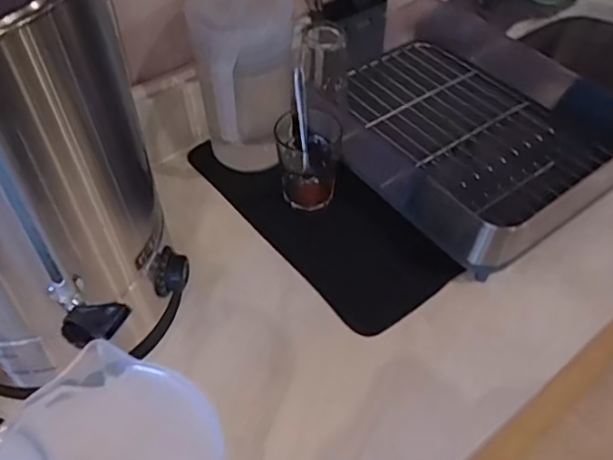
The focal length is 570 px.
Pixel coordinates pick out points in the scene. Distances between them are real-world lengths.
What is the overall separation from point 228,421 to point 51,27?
0.399m

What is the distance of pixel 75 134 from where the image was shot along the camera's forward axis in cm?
48.3

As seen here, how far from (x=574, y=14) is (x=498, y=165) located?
606 mm

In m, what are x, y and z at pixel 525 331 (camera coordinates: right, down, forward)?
(0.254, 0.118, 0.662)

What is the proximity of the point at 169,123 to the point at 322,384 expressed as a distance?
416 mm

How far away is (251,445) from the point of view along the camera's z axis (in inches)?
22.58

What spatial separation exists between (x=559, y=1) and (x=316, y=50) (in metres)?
0.681

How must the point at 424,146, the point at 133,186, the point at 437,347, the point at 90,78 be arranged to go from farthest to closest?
the point at 424,146, the point at 437,347, the point at 133,186, the point at 90,78

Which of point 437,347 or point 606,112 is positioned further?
point 606,112

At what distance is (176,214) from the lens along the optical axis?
0.775m

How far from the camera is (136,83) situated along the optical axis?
784 millimetres

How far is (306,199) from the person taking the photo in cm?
74.5

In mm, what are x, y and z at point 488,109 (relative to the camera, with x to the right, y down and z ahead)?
(271, -181, 852)

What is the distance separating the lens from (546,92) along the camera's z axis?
926 mm

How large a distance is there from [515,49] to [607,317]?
41.1 cm

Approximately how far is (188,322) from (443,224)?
12.59 inches

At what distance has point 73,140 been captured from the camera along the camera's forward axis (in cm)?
48.5

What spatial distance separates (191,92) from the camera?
79.2 centimetres

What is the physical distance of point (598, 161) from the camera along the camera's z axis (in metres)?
0.778

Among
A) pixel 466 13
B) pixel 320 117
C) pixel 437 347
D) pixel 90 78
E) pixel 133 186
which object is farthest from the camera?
pixel 466 13

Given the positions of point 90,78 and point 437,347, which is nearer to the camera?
point 90,78

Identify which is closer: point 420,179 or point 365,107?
point 420,179

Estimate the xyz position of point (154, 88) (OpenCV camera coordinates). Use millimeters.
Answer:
(-203, -190, 764)
